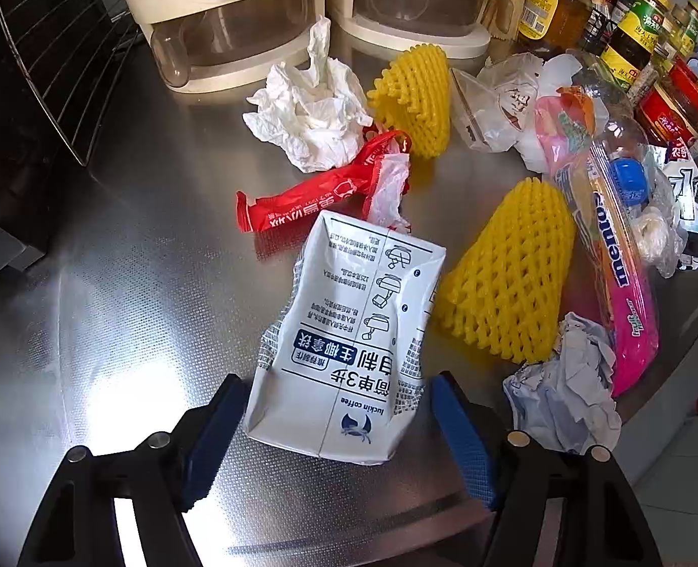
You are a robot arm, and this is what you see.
Question: From this vantage point, how far off is the white coffee pouch at x=340, y=346? Give it in inches. Answer in a sentence.
Answer: Seen from the camera, the white coffee pouch at x=340, y=346 lies at a depth of 4.0 in.

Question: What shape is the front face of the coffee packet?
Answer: Roughly rectangular

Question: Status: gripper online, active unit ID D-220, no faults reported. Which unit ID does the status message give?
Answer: The active unit ID is D-220.

Question: How much distance separates the camera from the worktop at x=113, y=301? Give it in inches. Answer in a sentence.
Answer: The range from the camera to the worktop at x=113, y=301 is 5.1 in.

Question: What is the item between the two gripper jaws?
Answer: A white luckin coffee pouch

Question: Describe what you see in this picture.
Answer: A gripper's two jaws are either side of a white coffee pouch on a metal worktop, with crumpled paper, wrappers, yellow foam netting and some bottles and jars around it.

